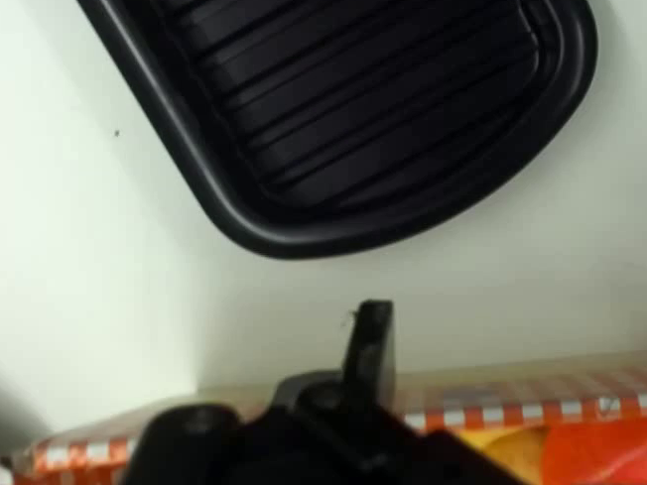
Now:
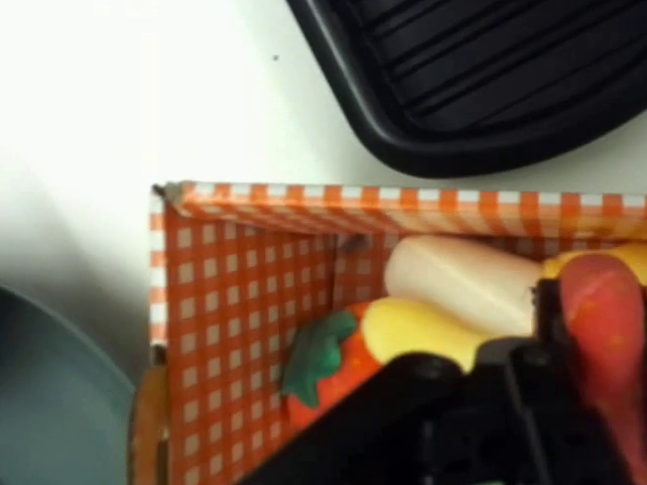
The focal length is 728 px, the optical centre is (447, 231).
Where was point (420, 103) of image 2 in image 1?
[277, 177]
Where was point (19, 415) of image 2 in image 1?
out of view
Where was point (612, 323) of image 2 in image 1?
moved
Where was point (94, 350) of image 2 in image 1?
out of view
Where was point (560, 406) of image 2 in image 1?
on the gripper
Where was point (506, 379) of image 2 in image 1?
on the gripper
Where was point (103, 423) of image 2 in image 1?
out of view
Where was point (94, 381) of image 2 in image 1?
out of view
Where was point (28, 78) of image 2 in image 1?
out of view
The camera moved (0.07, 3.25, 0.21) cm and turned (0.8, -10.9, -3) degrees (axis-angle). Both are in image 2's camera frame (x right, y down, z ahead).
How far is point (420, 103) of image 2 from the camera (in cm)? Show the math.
Match in image 1: (277, 177)
Lens distortion: small
With the camera's turn undone = (277, 177) rotated by (-0.8, 10.9, 3) degrees = (421, 183)
Shift in y = 183 − 103 = 80 px
Pixels from centre = 183 − 231 = -48 px
Depth = (focal length × move down − pixels from centre × move ahead) / shift = (728 × 3.25 − (-48) × 0.21) / 80 = (2366 − (-10.08)) / 80 = 2376.08 / 80 = 29.7 cm
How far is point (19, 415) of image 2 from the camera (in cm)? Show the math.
Match in image 1: out of view, so can't triangulate
Estimated depth ≈ 32.6 cm
